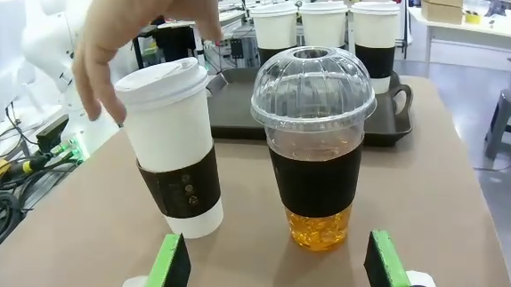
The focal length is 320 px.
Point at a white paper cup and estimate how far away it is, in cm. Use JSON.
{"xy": [173, 150], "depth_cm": 25.6}
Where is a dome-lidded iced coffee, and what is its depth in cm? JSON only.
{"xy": [314, 150], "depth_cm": 21.8}
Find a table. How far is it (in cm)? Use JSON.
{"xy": [86, 230], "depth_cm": 33.4}
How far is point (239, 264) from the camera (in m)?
0.286
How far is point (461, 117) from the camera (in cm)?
232.2
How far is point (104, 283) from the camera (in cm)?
26.7
